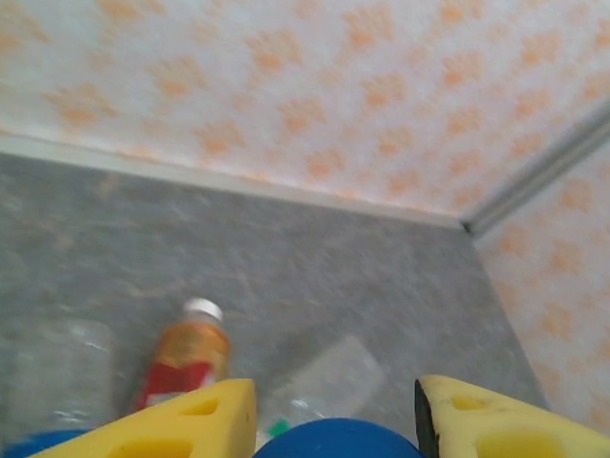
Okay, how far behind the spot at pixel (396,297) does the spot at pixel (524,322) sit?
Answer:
154 mm.
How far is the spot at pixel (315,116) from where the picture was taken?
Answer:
590 mm.
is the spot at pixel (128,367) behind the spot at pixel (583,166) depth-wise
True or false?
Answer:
False.
